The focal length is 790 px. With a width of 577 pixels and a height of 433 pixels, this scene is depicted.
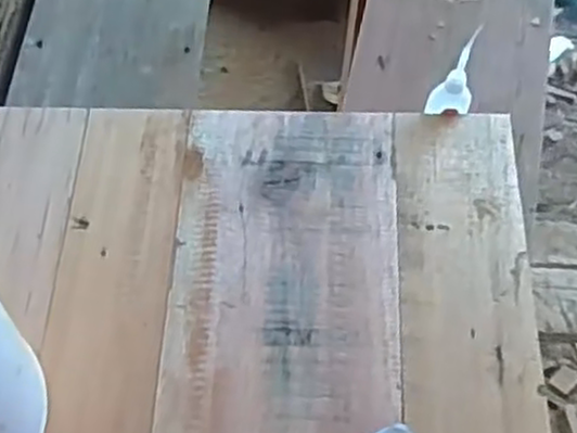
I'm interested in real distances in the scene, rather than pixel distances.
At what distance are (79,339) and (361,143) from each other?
0.291 meters

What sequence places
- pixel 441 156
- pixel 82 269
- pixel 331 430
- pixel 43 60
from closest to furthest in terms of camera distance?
pixel 331 430 < pixel 82 269 < pixel 441 156 < pixel 43 60

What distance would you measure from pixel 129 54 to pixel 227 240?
0.252m

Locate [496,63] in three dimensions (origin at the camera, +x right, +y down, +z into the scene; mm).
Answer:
(193, -143, 779)

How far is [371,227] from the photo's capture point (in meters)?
0.654

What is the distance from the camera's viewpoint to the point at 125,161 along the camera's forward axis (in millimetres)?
681

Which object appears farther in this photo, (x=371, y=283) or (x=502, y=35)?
(x=502, y=35)

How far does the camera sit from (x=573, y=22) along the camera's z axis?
197.9 cm

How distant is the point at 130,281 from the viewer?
621mm

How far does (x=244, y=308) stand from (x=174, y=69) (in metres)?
0.282

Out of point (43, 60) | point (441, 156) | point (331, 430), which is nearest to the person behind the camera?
point (331, 430)

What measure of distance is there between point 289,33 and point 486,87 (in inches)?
49.29

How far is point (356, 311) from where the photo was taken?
2.016 ft

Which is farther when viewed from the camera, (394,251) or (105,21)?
(105,21)

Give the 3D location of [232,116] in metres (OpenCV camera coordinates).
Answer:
(-0.051, -0.089, 0.709)

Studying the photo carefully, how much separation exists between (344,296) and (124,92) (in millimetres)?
306

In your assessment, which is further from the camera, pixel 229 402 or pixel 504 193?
pixel 504 193

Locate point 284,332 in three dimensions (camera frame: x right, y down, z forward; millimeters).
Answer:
(-4, 88, 601)

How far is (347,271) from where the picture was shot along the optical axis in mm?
633

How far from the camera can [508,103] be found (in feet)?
2.467

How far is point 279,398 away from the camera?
57.8cm

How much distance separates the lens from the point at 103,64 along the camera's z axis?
77.7cm

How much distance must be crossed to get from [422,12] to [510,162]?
0.668 ft
